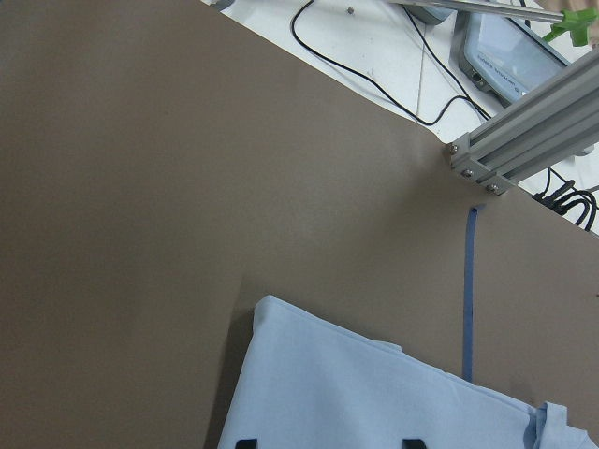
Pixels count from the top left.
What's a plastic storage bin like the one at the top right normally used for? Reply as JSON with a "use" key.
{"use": "storing and carrying items"}
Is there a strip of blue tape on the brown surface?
Yes, a strip of blue tape is stuck to the brown surface.
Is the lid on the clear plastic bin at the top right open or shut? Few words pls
Looks shut
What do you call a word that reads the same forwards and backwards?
It's called a palindrome.
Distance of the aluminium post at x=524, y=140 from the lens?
Around 36.7 centimeters
